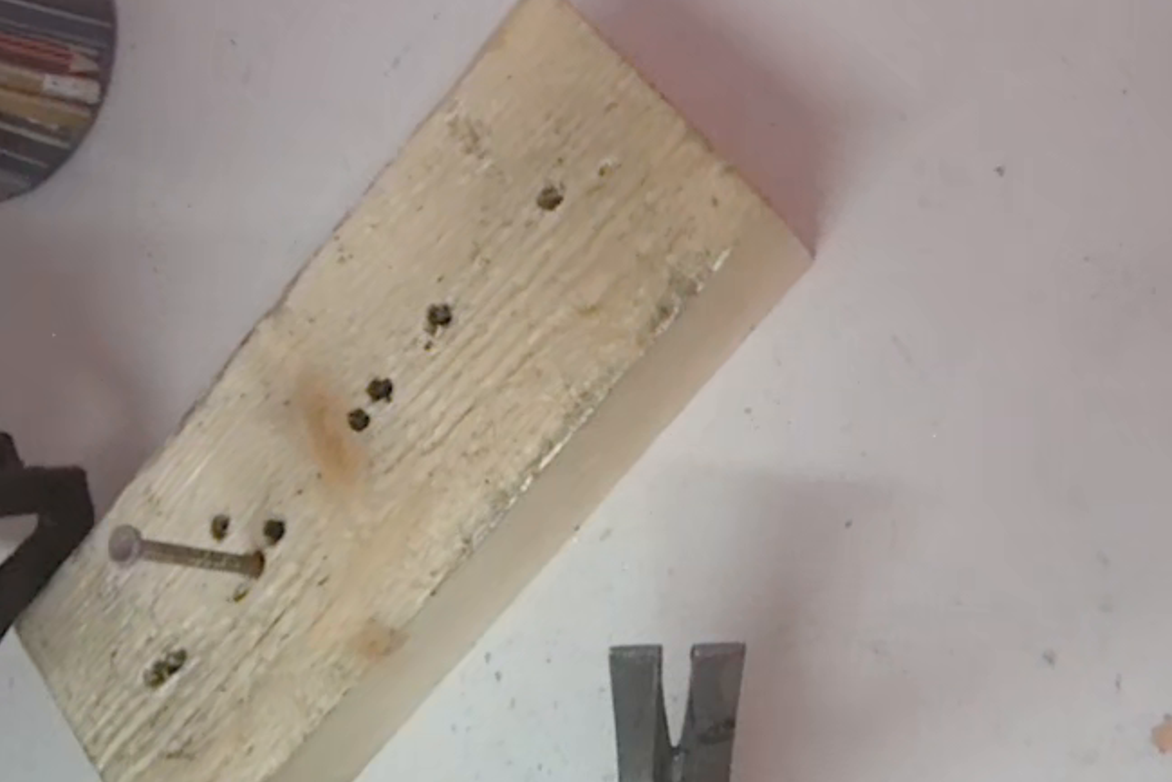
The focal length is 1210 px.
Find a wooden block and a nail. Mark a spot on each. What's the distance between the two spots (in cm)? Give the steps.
Wooden block: at (457, 398), depth ≈ 27.4 cm
Nail: at (190, 560), depth ≈ 29.3 cm
Gap in the image plane ≈ 7.7 cm
Depth gap = 29.3 − 27.4 = 1.9 cm
Distance = √(gap in the image plane² + depth gap²) = √(7.7² + 1.9²) = 7.9 cm
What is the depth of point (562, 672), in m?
0.296
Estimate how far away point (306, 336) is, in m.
0.290
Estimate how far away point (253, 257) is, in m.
0.347
